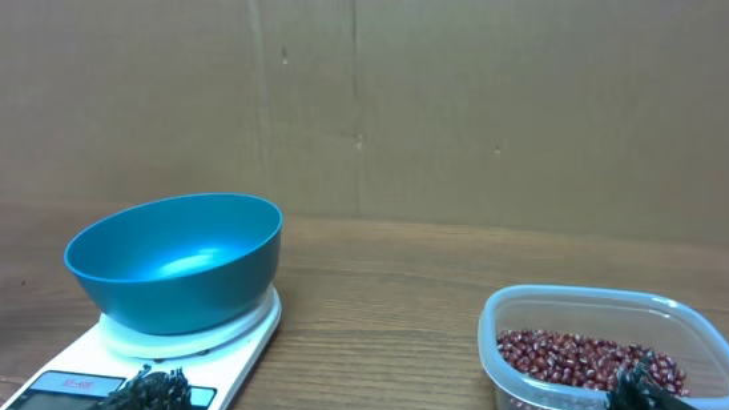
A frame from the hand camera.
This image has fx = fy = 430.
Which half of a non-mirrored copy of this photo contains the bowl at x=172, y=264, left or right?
left

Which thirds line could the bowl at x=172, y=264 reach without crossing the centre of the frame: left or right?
left

